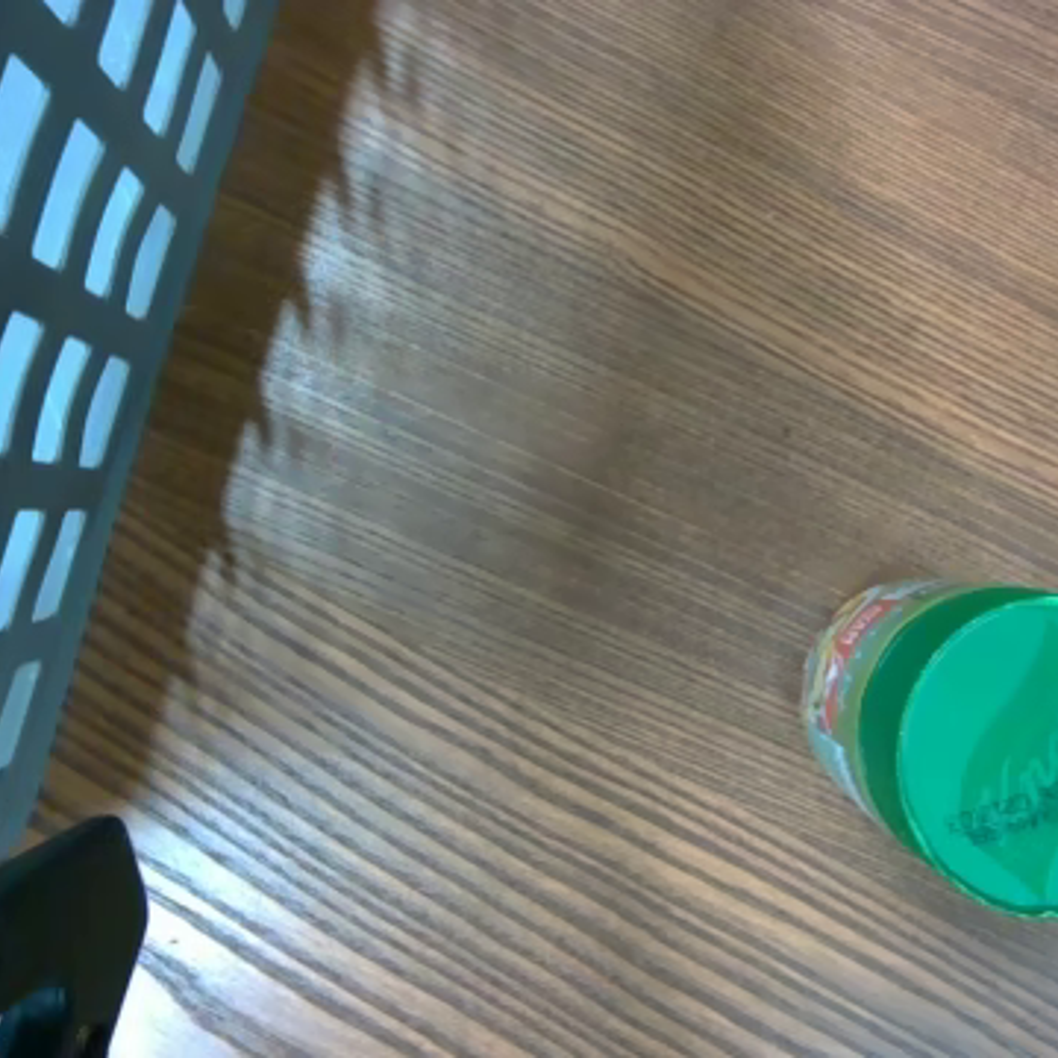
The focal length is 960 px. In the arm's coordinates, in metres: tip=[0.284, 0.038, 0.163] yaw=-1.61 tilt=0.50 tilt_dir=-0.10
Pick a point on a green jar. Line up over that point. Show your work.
Green jar: pixel (1003, 715)
Going straight down, the gripper lands at: (596, 679)
Offset right in the image ≈ 0.081 m
Offset up in the image ≈ 0.002 m
Image right, in the arm's axes = (cos(yaw), sin(yaw)) = (cos(-1.61), sin(-1.61)) = (-0.039, -0.999)
Image up, in the arm's axes = (-sin(yaw), cos(yaw)) = (0.999, -0.039)
Move = offset right × image right + offset up × image up = 0.081 × (-0.039, -0.999) + 0.002 × (0.999, -0.039) = (-0.001, -0.081) m
Goal = tip + move = (0.284, 0.038) + (-0.001, -0.081) = (0.283, -0.043) m
Distance to move = √((-0.001)² + (-0.081)²) = 0.081 m
Lined up already (within 0.02 m)? 0.081 ≥ 0.02, so no
